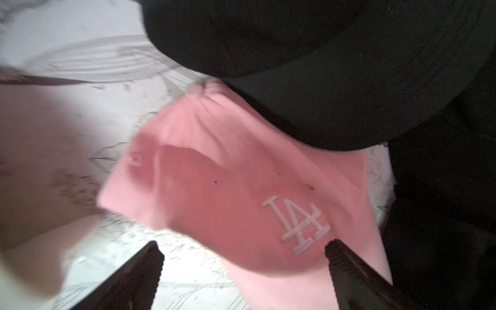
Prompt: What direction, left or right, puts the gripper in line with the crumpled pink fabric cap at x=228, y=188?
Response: left

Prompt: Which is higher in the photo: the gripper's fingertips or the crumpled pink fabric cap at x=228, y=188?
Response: the crumpled pink fabric cap at x=228, y=188

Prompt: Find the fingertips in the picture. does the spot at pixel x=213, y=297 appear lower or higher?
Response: lower

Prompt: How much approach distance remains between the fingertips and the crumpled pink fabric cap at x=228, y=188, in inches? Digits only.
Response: 1.7

